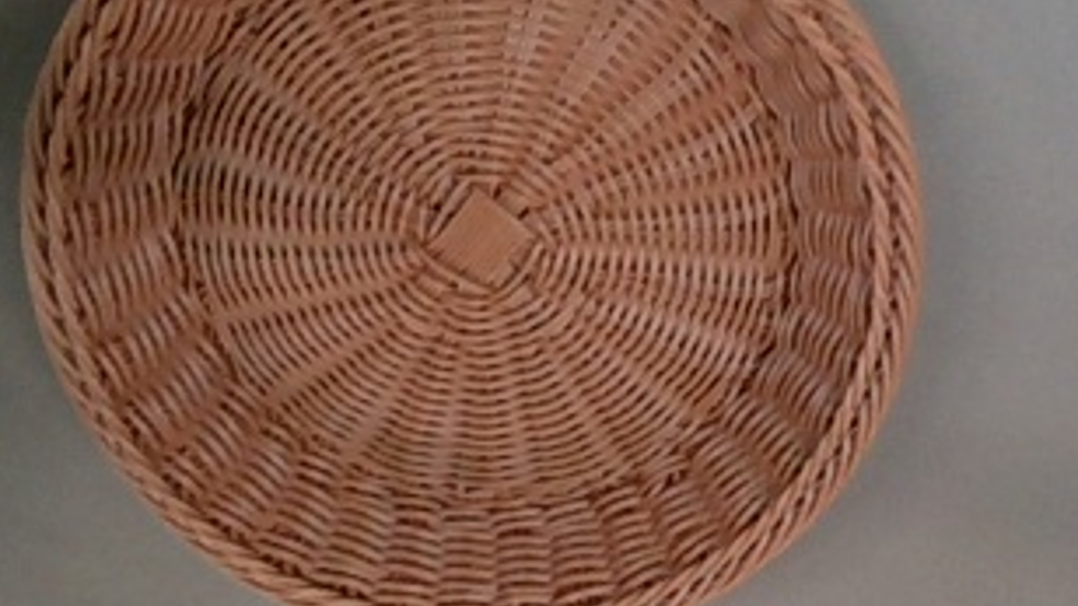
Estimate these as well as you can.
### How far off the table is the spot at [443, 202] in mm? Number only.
19

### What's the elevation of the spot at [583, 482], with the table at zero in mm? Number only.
16

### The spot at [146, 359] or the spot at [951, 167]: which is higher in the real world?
spot at [146, 359]

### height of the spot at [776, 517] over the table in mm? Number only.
59

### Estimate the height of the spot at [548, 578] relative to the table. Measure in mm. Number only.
42

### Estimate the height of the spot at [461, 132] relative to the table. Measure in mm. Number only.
18

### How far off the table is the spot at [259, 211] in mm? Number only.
16

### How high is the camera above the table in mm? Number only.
473

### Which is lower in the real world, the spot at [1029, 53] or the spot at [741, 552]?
spot at [1029, 53]

